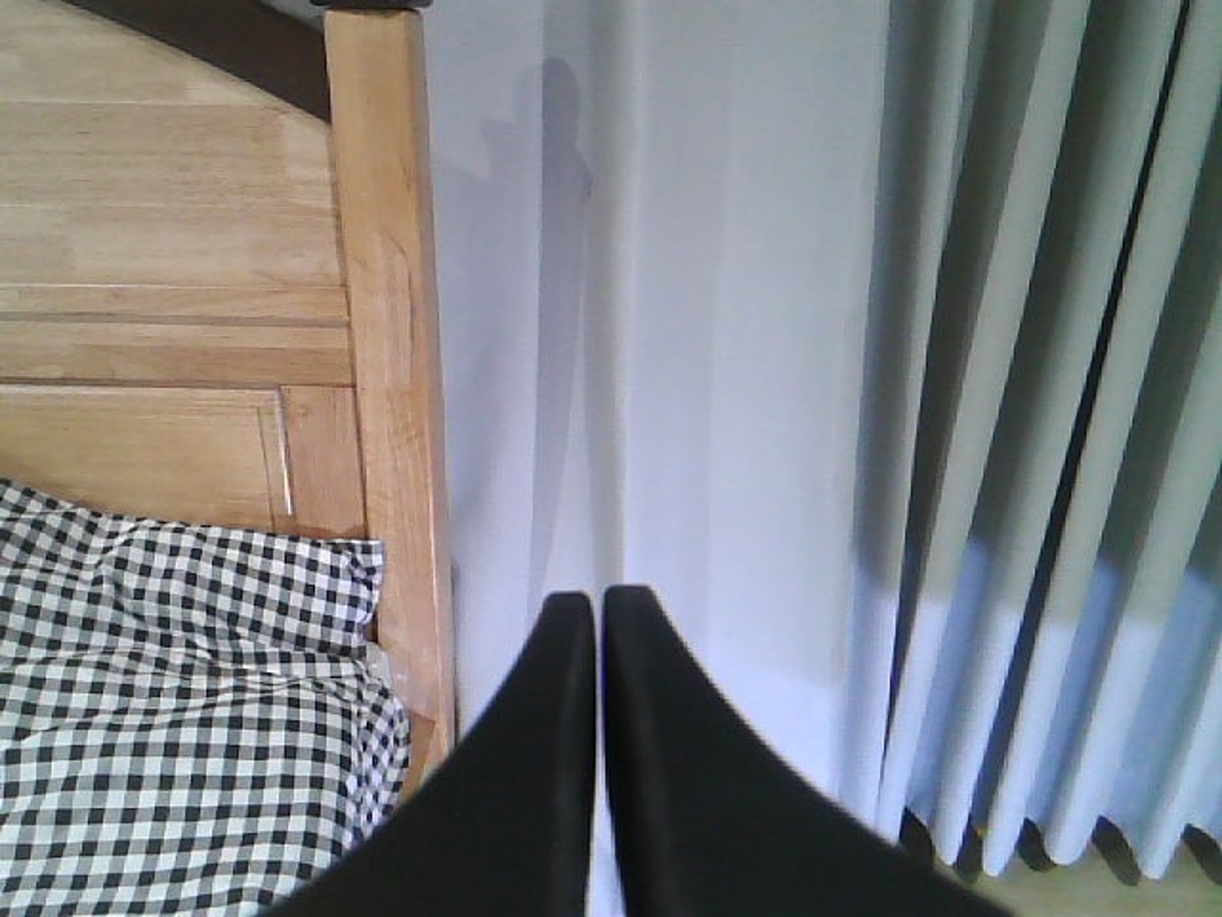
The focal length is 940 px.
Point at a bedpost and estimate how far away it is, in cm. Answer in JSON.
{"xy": [375, 48], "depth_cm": 69.8}
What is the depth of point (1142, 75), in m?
0.871
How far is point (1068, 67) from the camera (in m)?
0.869
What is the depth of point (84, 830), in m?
0.628
